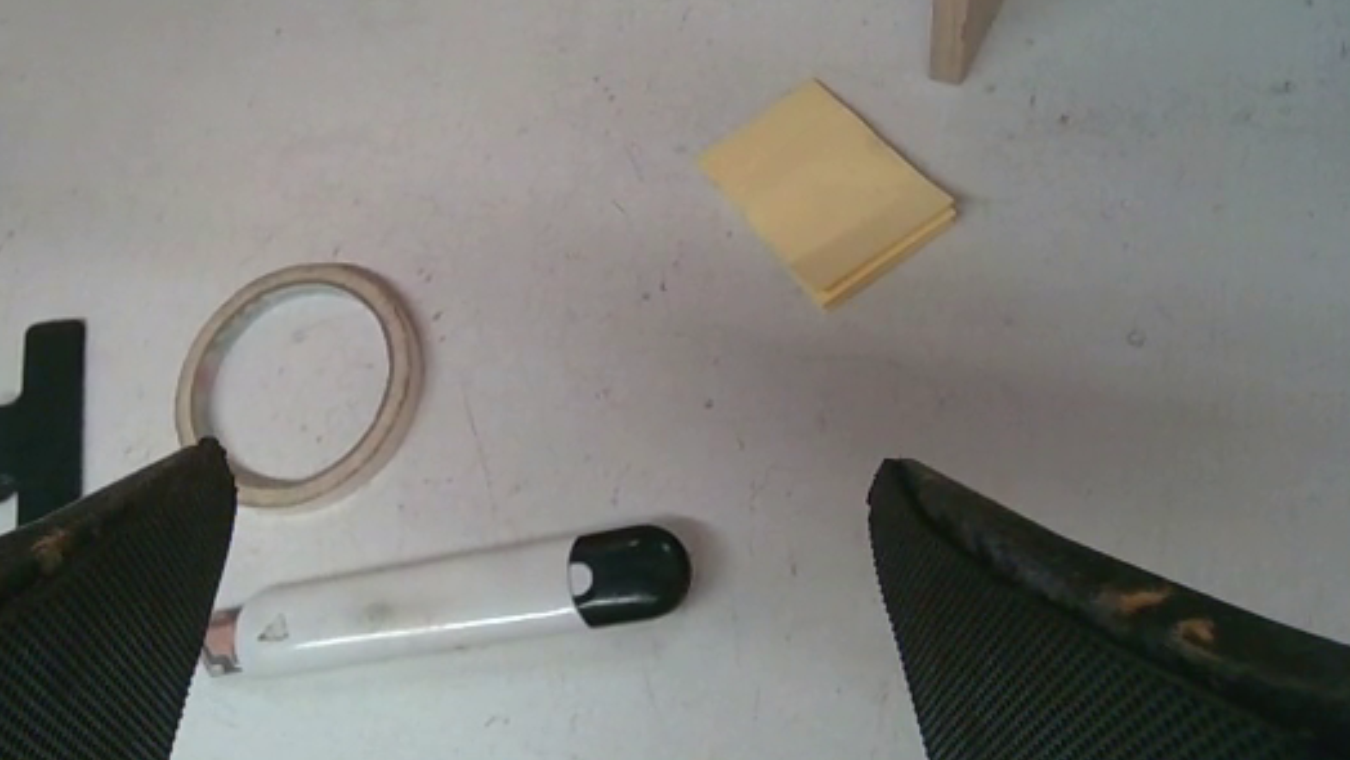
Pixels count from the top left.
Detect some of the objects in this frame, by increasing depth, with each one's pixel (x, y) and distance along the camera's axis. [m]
white tube with black cap: [640, 573]; 0.292 m
yellow sticky note pad: [838, 204]; 0.332 m
roll of tape: [194, 398]; 0.373 m

